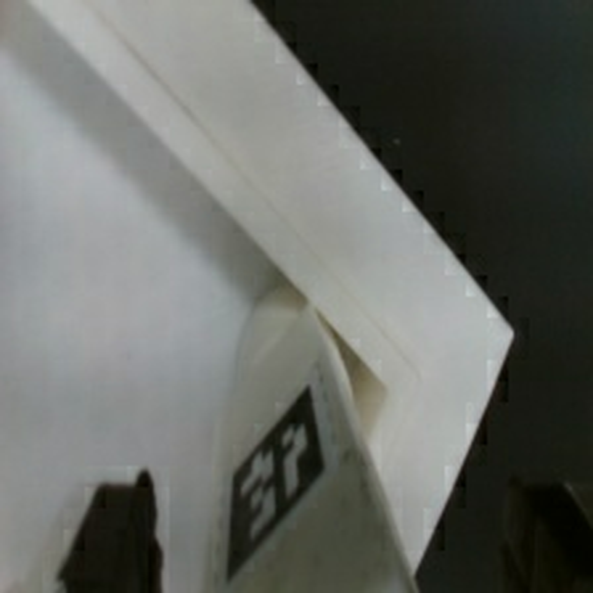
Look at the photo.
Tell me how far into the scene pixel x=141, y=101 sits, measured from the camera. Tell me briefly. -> Looks like 100mm.
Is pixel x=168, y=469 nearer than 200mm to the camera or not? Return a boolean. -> true
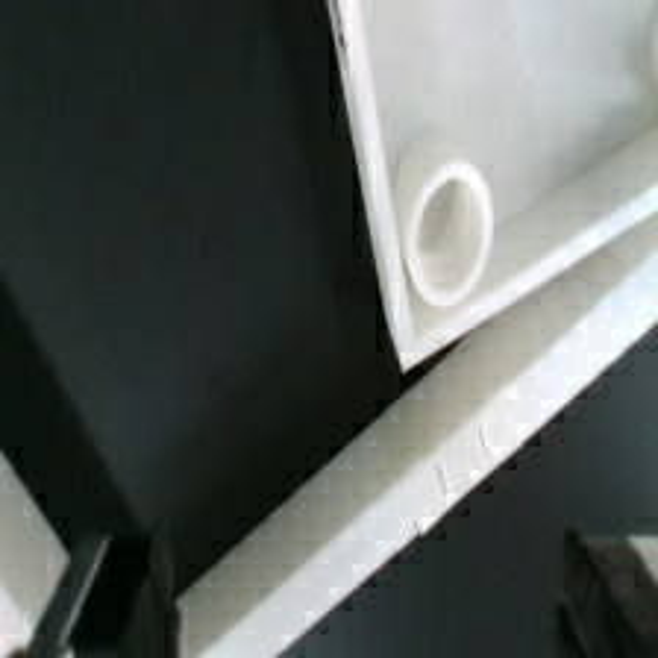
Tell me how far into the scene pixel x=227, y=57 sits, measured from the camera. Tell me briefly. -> Looks like 175mm.
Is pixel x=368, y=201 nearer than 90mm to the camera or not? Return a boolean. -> false
